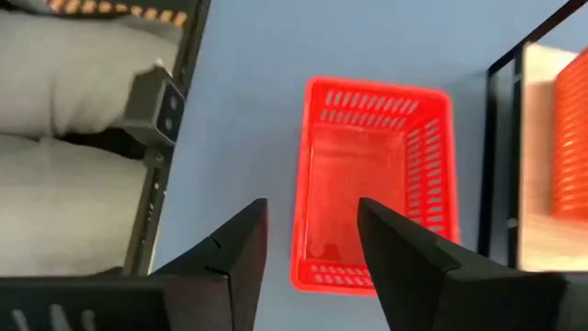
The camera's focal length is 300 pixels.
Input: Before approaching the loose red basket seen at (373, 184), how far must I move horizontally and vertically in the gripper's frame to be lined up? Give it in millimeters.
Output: 59 millimetres right, then 53 millimetres down
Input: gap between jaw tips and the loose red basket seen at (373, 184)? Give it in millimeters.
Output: 165 millimetres
